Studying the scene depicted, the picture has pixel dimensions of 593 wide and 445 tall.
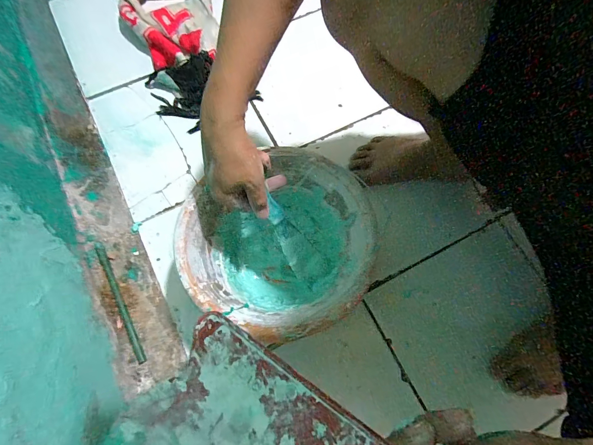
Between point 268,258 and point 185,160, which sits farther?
point 185,160

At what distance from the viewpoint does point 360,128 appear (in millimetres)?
648

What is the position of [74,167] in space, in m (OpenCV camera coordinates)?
(-0.418, -0.103, 0.606)

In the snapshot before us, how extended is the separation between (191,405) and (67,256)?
41.4 cm

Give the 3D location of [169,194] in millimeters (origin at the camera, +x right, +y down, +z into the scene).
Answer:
(-237, -52, 600)

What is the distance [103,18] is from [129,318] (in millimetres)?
774

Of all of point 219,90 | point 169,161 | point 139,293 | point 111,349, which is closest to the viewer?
point 219,90

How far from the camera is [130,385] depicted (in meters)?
0.495

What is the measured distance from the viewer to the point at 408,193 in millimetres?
592

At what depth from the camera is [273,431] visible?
0.621 feet

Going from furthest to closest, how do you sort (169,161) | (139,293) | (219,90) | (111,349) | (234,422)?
(169,161) > (139,293) > (111,349) > (219,90) > (234,422)

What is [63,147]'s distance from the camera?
2.022 feet

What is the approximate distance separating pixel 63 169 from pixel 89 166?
4.5cm

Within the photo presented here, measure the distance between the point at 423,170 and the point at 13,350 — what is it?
61.7 centimetres

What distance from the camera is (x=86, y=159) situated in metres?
0.618

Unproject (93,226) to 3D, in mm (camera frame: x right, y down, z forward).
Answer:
(-367, 7, 581)

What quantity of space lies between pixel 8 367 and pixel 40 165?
0.393 m

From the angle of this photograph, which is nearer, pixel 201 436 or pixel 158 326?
pixel 201 436

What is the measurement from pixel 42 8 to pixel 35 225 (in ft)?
1.988

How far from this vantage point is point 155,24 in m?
0.664

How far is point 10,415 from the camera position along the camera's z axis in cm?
28.4

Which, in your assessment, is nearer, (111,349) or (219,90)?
(219,90)

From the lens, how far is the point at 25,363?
324 mm
